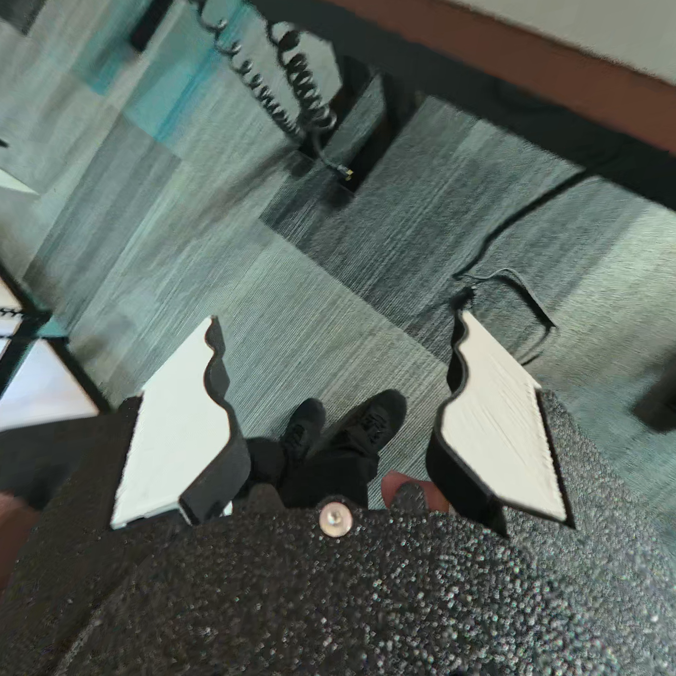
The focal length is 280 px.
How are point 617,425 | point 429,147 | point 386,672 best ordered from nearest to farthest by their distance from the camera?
1. point 386,672
2. point 617,425
3. point 429,147

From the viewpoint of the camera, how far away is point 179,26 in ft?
3.911

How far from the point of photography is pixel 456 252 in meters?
0.826

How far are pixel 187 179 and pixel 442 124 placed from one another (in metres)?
0.952

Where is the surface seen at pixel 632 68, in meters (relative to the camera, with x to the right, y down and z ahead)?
(0.142, -0.130, 0.137)

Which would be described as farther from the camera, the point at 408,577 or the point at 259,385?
the point at 259,385

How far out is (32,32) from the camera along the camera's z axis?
147.8 cm

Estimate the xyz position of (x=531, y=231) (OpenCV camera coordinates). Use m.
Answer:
(0.529, -0.290, 0.774)

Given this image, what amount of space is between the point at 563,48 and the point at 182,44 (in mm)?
1671

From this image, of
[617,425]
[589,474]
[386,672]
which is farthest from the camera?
[617,425]

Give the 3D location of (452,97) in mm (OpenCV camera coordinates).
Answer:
(109, -227, 269)

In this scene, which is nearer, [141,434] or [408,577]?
[408,577]

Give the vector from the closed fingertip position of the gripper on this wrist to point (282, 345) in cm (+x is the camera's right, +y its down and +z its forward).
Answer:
(-18.6, 4.0, 80.8)

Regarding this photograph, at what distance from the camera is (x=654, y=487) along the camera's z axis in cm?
66.5

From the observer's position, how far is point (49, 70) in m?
1.414

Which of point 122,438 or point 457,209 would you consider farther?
point 457,209

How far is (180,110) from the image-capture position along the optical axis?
45.60 inches

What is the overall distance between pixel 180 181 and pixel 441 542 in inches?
56.06

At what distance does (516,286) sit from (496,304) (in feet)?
0.225

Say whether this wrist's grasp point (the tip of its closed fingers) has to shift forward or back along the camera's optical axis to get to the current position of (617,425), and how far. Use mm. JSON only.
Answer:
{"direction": "forward", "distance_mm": 540}

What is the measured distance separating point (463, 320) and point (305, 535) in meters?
0.103

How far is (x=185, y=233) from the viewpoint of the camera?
110.9cm

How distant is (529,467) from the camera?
65 mm

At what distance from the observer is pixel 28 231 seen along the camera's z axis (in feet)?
4.533

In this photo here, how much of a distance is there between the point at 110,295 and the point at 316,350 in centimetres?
96.1

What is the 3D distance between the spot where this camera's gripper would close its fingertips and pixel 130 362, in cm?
130.2

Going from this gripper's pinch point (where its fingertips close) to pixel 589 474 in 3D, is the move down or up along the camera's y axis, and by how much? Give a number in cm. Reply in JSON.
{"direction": "down", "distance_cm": 4.5}
